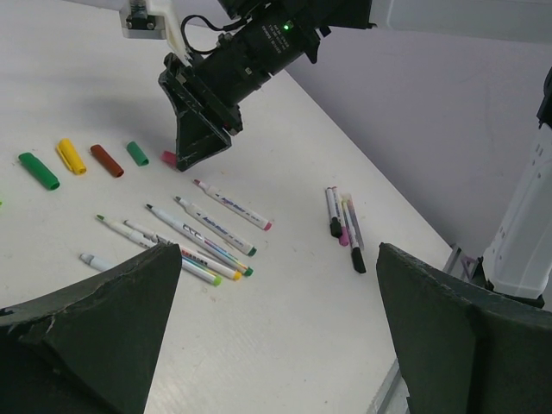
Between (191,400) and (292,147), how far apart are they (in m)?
0.445

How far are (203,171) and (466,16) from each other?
0.323 meters

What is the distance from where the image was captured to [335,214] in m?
0.538

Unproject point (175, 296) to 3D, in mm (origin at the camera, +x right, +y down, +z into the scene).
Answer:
(-95, 81, 317)

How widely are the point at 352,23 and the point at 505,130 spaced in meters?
0.503

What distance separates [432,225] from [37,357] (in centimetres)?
80.0

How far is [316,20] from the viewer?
0.301 m

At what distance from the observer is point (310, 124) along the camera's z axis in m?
0.711

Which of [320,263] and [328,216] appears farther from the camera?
[328,216]

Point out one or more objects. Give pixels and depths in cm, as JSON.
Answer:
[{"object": "capped pens", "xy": [343, 238], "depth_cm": 51.2}, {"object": "uncapped pens", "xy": [216, 228], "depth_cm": 38.8}]

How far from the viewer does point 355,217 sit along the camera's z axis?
56.1 cm

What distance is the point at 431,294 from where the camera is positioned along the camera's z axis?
9.5cm

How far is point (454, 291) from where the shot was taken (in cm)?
9.0

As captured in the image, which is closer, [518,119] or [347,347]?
[347,347]

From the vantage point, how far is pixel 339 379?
0.358m

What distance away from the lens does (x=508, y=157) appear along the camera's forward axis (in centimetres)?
64.6

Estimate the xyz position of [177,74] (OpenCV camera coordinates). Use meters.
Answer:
(-0.097, -0.133, 0.328)

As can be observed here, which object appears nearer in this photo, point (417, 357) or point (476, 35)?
point (417, 357)
